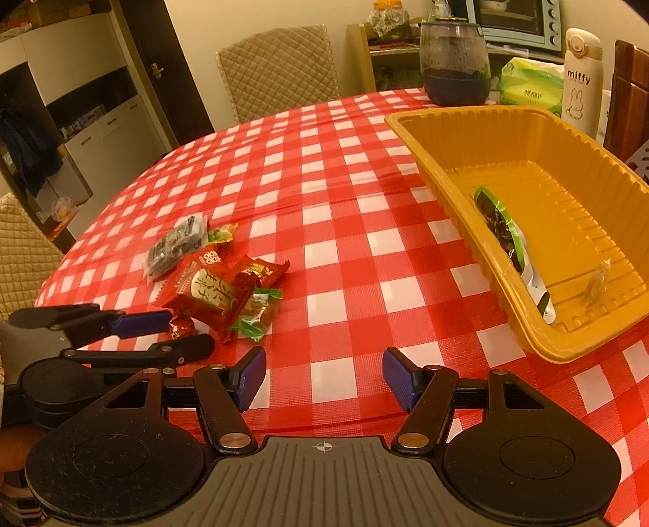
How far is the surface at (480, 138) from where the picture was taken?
275 mm
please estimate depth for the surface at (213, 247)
268 mm
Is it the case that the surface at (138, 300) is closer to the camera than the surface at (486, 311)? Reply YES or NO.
NO
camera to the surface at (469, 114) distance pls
262 mm
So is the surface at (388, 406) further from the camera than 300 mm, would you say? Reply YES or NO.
NO
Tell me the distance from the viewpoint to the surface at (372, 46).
828 mm
